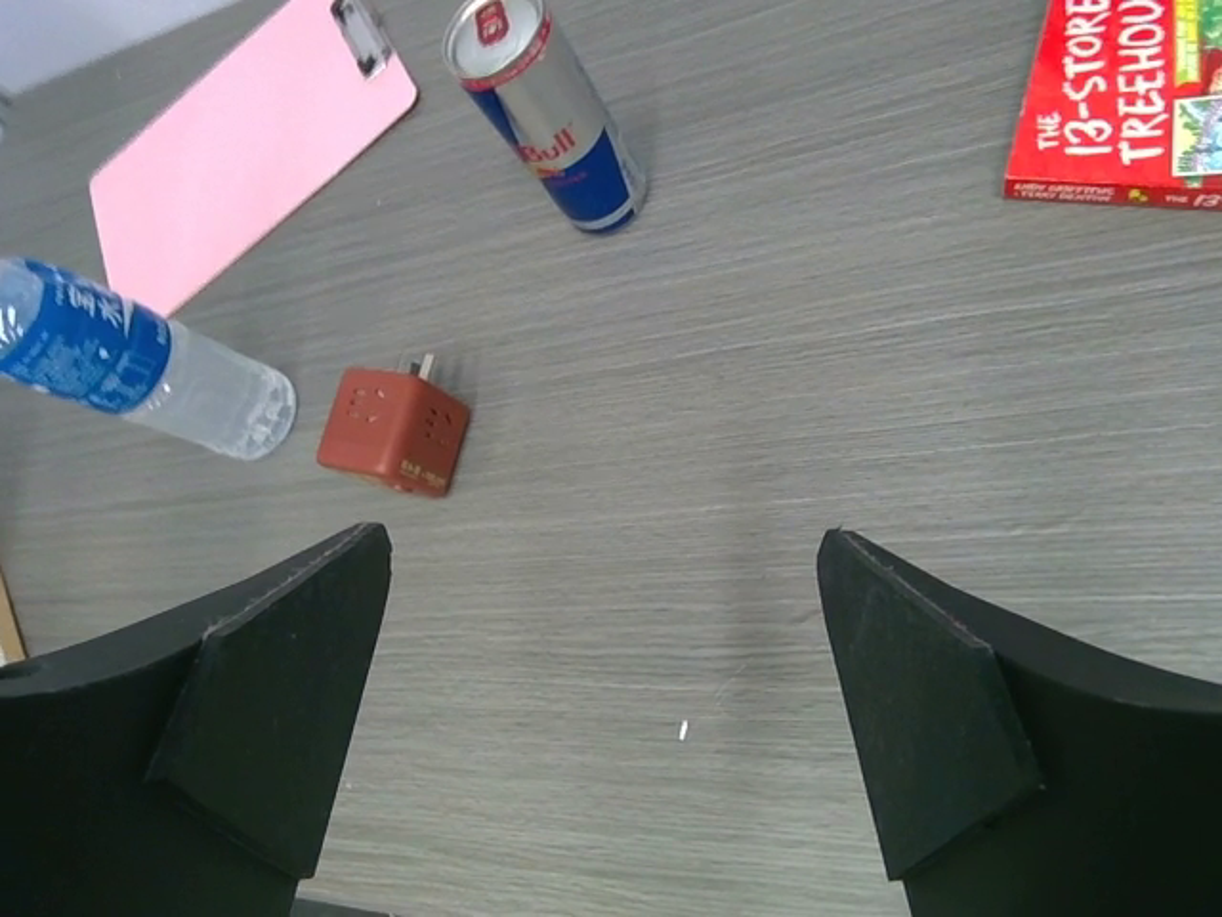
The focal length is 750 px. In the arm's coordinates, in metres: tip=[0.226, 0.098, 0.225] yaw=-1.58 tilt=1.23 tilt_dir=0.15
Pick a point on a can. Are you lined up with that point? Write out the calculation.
Can: pixel (510, 58)
Spot straight below the gripper: (795, 638)
Gap right in the image ≈ -0.081 m
Gap up in the image ≈ 0.236 m
Image right, in the arm's axes = (cos(yaw), sin(yaw)) = (cos(-1.58), sin(-1.58)) = (-0.009, -1.000)
Image up, in the arm's axes = (-sin(yaw), cos(yaw)) = (1.000, -0.009)
Move = gap right * image right + gap up * image up = -0.081 * (-0.009, -1.000) + 0.236 * (1.000, -0.009) = (0.237, 0.079) m
Target = tip + move = (0.226, 0.098) + (0.237, 0.079) = (0.463, 0.177) m
Distance to move = sqrt(0.237^2 + 0.079^2) = 0.250 m
Lined up (within 0.02 m)? 0.250 >= 0.02, so no
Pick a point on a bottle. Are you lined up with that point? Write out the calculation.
Bottle: pixel (79, 342)
Spot straight below the gripper: (795, 638)
Gap right in the image ≈ -0.318 m
Gap up in the image ≈ 0.139 m
Image right, in the arm's axes = (cos(yaw), sin(yaw)) = (cos(-1.58), sin(-1.58)) = (-0.009, -1.000)
Image up, in the arm's axes = (-sin(yaw), cos(yaw)) = (1.000, -0.009)
Move = gap right * image right + gap up * image up = -0.318 * (-0.009, -1.000) + 0.139 * (1.000, -0.009) = (0.142, 0.317) m
Target = tip + move = (0.226, 0.098) + (0.142, 0.317) = (0.368, 0.415) m
Distance to move = sqrt(0.142^2 + 0.317^2) = 0.347 m
Lined up (within 0.02 m)? 0.347 >= 0.02, so no
